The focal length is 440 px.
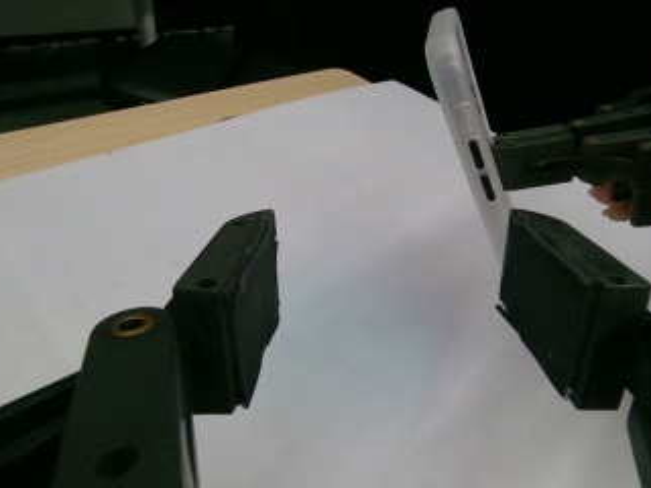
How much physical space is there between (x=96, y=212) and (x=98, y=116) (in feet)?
0.589

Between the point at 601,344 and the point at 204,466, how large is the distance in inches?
7.73

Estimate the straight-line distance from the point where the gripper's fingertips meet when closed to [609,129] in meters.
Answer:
0.155

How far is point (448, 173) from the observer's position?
0.449 m

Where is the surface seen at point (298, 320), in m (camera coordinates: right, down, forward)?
(-0.017, 0.048, 0.284)

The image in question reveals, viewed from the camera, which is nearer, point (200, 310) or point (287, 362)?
point (200, 310)

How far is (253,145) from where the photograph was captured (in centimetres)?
42.7

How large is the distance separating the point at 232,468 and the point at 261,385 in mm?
46

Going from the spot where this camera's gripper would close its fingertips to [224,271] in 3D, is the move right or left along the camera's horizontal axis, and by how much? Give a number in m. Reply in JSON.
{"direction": "left", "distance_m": 0.038}

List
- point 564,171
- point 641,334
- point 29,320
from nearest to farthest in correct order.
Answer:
point 641,334, point 564,171, point 29,320

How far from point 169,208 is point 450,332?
0.226 m

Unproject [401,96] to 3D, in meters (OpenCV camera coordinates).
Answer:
(0.101, -0.195, 0.575)

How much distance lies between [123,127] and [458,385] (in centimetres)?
39.5

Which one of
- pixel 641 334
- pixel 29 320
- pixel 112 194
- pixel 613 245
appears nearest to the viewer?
pixel 641 334

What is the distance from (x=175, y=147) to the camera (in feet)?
1.331

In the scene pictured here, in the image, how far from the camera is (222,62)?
106.2 centimetres

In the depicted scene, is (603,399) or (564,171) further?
(564,171)

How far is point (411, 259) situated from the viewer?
1.127 feet

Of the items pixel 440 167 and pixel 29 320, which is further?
pixel 440 167

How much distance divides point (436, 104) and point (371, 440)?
0.465m

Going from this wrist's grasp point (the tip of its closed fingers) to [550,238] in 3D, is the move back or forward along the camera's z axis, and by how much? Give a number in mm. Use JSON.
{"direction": "back", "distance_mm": 24}

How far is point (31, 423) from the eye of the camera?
66 mm

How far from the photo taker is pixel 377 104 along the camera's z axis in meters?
0.543

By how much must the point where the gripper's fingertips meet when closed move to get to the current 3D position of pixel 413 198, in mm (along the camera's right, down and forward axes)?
(63, -45, 295)

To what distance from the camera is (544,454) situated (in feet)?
0.780

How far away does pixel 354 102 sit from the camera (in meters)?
0.535

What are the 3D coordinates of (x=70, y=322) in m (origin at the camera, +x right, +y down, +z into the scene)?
(-0.143, 0.044, 0.261)
